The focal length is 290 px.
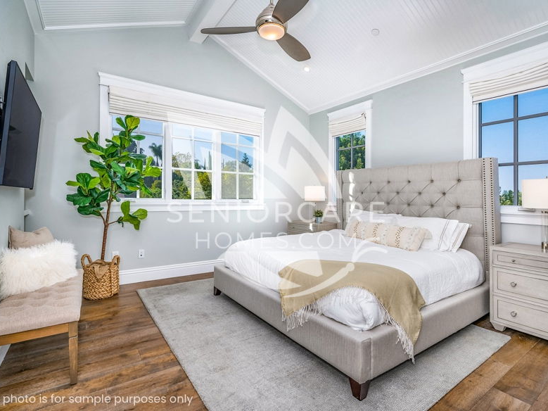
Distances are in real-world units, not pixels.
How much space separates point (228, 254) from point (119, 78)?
251 centimetres

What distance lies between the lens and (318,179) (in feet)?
16.6

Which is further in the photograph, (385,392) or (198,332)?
(198,332)

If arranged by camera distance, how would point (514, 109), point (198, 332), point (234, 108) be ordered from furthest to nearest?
point (234, 108) > point (514, 109) > point (198, 332)

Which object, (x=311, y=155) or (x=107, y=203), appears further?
(x=311, y=155)

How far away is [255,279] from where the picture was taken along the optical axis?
2.51 m

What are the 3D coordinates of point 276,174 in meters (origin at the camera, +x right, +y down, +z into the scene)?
(0.05, -0.51, 4.88)

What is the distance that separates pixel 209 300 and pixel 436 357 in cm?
210

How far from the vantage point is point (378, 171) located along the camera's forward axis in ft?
12.5

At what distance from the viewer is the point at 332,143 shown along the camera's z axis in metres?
4.78

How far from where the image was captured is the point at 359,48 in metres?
3.48

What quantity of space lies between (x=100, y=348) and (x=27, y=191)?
201 centimetres

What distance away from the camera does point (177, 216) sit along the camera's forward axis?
3947 mm

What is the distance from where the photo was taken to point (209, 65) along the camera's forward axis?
4162 millimetres

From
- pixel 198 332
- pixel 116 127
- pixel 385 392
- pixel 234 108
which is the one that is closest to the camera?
pixel 385 392

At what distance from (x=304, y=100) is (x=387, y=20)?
2.06m

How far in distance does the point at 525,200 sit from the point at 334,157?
2.71m

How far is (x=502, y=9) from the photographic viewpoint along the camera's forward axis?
8.37ft

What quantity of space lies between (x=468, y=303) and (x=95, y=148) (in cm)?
373

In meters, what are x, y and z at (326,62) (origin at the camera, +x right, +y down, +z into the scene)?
(0.70, -1.92, 3.88)

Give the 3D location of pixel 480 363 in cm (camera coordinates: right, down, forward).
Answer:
(137, 105, 192)

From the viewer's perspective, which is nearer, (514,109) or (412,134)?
(514,109)

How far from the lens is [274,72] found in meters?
4.48
